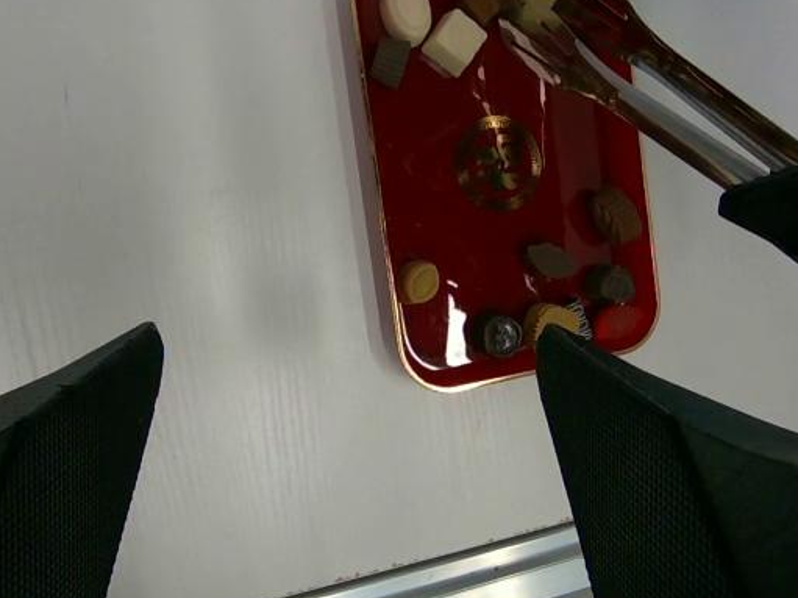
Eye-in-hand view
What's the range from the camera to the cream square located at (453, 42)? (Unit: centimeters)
33 centimeters
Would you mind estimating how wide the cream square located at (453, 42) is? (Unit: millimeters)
26 millimeters
